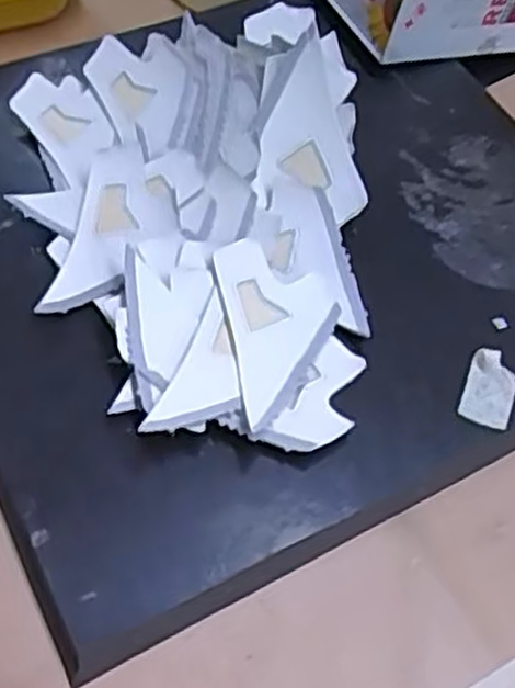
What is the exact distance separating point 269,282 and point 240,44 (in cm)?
12.2

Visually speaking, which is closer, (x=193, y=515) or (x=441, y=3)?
(x=193, y=515)

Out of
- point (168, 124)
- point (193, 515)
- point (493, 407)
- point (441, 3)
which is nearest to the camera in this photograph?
point (193, 515)

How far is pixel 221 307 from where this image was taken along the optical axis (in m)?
0.350

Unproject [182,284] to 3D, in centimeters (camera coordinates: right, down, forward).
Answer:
(-3.1, -2.5, 35.0)

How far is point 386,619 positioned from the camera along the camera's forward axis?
322mm

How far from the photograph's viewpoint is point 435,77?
0.460 metres

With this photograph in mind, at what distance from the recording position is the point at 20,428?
331 mm

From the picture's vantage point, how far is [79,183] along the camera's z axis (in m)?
0.381

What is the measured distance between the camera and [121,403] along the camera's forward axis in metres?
0.329

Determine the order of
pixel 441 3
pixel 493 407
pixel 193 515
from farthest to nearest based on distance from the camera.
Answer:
pixel 441 3 > pixel 493 407 > pixel 193 515

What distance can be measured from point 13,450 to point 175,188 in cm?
13.1

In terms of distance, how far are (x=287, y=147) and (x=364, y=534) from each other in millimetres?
176

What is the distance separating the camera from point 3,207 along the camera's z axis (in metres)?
0.383

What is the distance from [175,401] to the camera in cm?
31.9

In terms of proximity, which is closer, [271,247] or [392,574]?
[392,574]

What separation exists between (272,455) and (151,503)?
49 mm

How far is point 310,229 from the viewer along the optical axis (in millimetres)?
375

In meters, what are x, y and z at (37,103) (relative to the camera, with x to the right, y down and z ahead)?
(-0.108, -0.118, 0.412)

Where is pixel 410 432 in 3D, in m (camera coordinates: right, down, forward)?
(0.062, 0.036, 0.339)

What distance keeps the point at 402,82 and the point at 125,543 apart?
28.7cm

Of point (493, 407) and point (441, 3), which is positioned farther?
point (441, 3)

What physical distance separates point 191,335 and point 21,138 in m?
0.154
